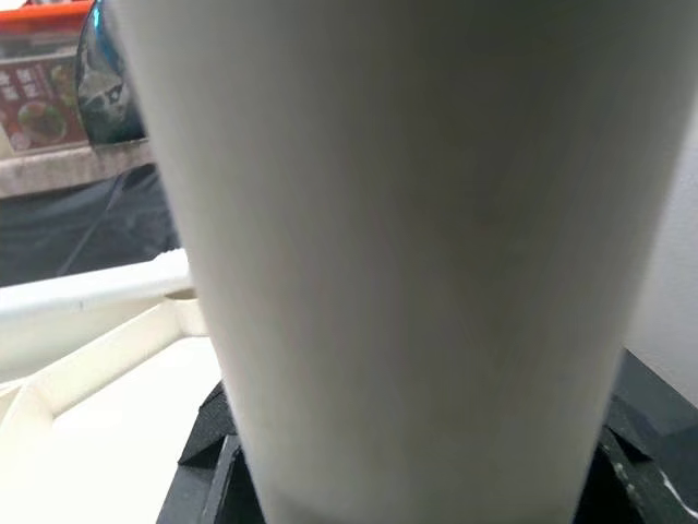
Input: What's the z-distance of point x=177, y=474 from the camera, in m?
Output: approximately 0.062 m
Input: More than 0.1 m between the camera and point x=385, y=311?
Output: nope
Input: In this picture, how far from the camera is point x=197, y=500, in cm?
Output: approximately 6.0 cm
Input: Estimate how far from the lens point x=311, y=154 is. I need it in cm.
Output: approximately 4.3 cm
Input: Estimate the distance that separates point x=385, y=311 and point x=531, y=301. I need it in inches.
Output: approximately 0.6 in
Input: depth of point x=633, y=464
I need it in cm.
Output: approximately 6.5 cm
